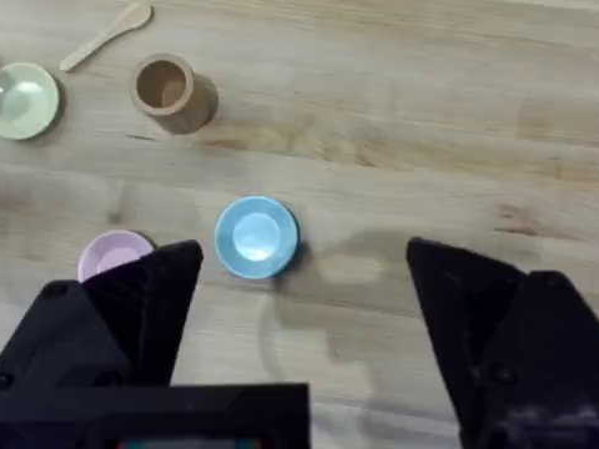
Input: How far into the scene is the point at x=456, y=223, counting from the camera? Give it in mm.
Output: 428 millimetres
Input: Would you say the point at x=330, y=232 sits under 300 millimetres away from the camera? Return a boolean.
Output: false
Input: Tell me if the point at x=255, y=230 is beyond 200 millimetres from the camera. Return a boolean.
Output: true
